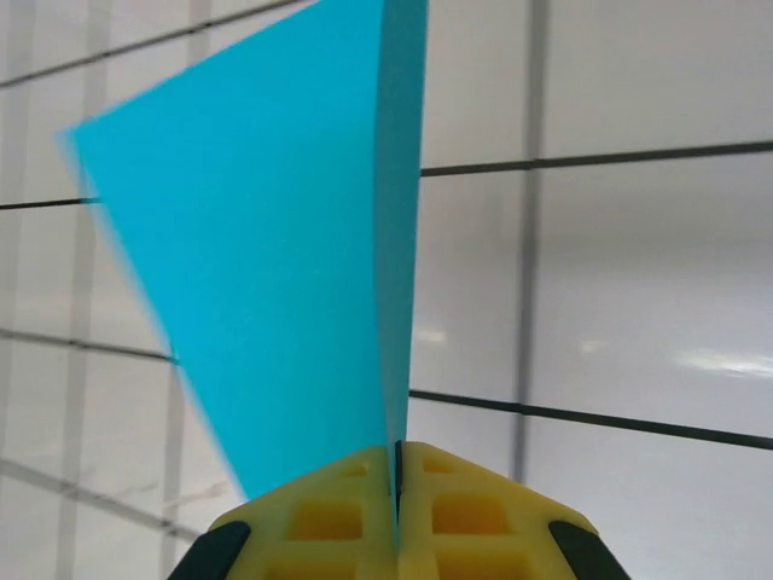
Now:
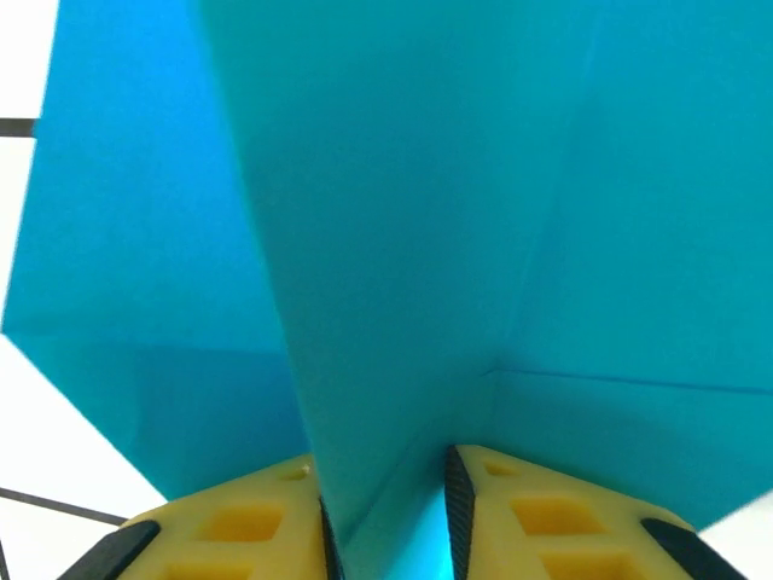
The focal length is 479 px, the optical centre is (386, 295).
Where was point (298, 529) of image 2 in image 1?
on the gripper
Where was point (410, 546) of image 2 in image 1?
out of view
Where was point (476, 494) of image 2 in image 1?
on the gripper
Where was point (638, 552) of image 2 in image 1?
on the gripper
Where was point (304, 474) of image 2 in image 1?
on the gripper
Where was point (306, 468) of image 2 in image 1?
on the gripper
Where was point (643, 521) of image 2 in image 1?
on the gripper
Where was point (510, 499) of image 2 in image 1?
on the gripper
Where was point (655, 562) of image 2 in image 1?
on the gripper
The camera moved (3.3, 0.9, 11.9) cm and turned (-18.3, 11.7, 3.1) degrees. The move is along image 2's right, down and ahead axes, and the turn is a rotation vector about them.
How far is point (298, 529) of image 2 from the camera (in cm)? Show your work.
Same point in image 1: it moves with the camera, so can't triangulate
Depth by eye: about 6.2 cm
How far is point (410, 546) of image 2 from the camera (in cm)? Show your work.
Same point in image 1: out of view, so can't triangulate
Depth by eye: about 8.7 cm
